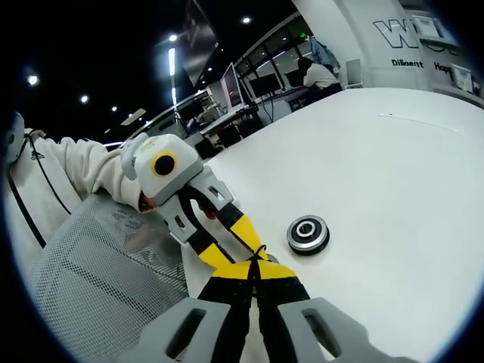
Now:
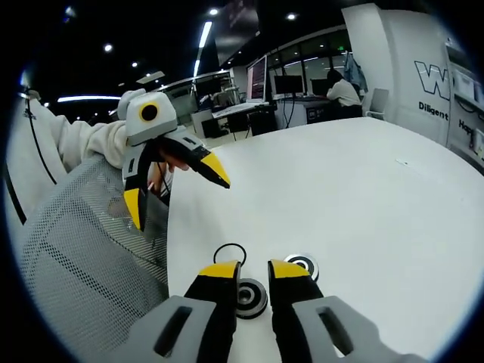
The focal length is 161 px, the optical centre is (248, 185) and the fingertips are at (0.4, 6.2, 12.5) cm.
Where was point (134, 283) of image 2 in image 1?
[159, 295]
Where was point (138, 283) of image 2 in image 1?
[162, 295]
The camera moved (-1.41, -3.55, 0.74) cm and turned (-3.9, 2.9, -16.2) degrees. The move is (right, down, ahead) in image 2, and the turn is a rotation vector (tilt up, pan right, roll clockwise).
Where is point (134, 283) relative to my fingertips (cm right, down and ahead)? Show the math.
Match in image 1: (159, 295)
Lens distortion: too large to triangulate
Estimated depth: about 13.9 cm
Right of the camera: about -14.5 cm
Down from the camera: about 12.5 cm
From the fingertips = (right, down, depth) - fingertips = (-14.5, 12.5, 13.9) - (0.4, 6.2, 12.5) = (-14.9, 6.3, 1.4) cm
If I closed now, would that point be between the fingertips? no
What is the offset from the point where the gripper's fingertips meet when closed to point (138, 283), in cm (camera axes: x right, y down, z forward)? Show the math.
Match in image 1: (162, 295)
Lens distortion: too large to triangulate
Estimated depth: about 14.3 cm
Right of the camera: about -14.3 cm
Down from the camera: about 12.7 cm
From the fingertips = (right, down, depth) - fingertips = (-14.3, 12.7, 14.3) - (0.4, 6.2, 12.5) = (-14.7, 6.5, 1.8) cm
If I closed now, would that point be between the fingertips? no
